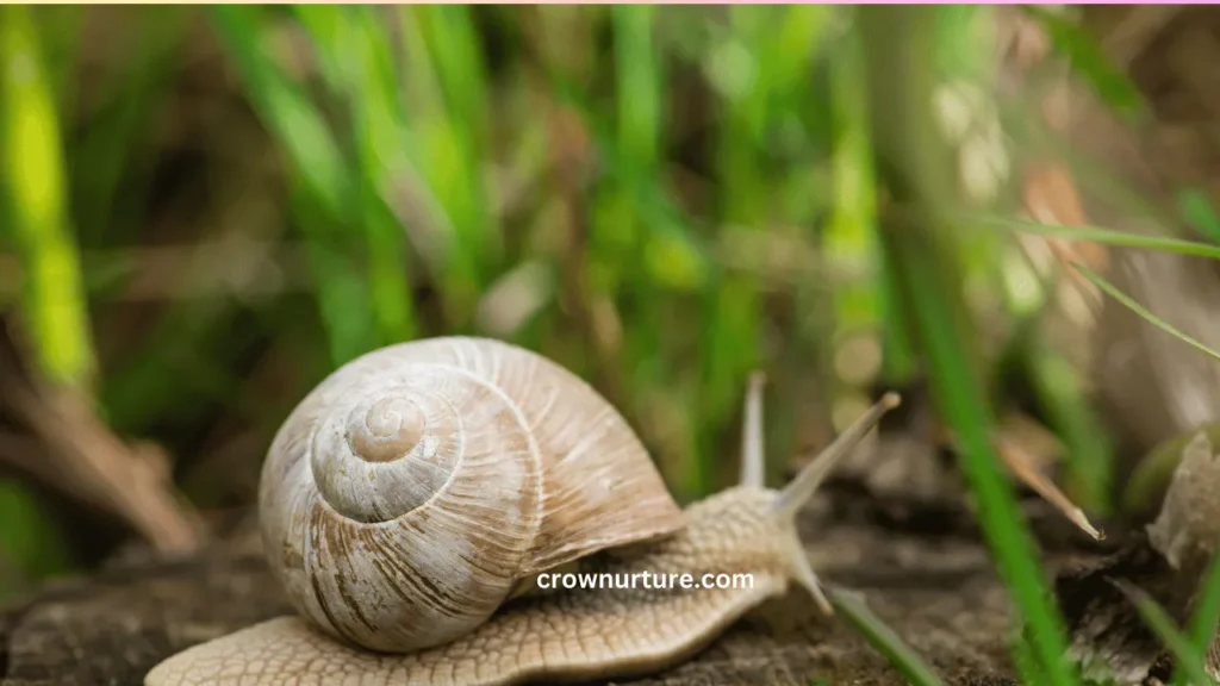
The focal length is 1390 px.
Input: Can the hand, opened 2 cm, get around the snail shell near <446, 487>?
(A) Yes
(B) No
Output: (B) No
